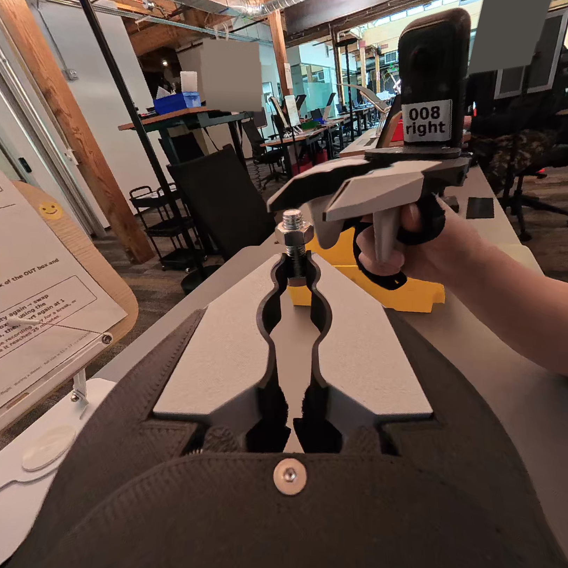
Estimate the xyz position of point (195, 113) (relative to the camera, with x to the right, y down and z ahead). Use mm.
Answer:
(-665, -1307, 2169)

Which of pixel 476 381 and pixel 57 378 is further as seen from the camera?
pixel 476 381

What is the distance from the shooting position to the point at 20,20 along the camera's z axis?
2081 millimetres

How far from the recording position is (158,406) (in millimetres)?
68

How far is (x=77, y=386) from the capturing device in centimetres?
44.7

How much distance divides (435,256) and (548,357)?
0.607ft

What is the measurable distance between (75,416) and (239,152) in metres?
3.251

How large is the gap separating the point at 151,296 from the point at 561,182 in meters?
3.866

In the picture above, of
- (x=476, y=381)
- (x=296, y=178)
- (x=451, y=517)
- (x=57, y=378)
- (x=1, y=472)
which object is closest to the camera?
(x=451, y=517)

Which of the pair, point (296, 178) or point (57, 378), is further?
point (57, 378)

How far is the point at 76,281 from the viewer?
1.252 feet

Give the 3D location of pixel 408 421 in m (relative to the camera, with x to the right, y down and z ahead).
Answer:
(0.028, 0.031, 0.062)

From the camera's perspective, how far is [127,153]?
15.567ft

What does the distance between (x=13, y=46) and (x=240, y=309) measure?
333.8cm

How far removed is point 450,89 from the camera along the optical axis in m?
0.193

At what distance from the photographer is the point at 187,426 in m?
0.064

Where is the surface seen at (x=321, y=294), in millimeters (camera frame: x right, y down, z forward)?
(14, 3, 102)

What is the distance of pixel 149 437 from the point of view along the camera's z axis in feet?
0.205

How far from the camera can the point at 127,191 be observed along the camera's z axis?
4.758m

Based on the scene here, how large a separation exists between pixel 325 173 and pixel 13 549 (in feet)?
1.602

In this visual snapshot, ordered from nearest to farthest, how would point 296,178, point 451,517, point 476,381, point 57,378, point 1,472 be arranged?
point 451,517
point 296,178
point 57,378
point 476,381
point 1,472

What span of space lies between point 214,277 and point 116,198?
2547mm
